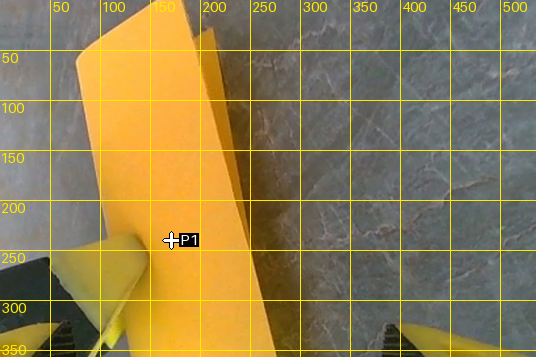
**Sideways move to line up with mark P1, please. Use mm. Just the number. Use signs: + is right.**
-23

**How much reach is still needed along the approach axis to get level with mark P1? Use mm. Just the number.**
106

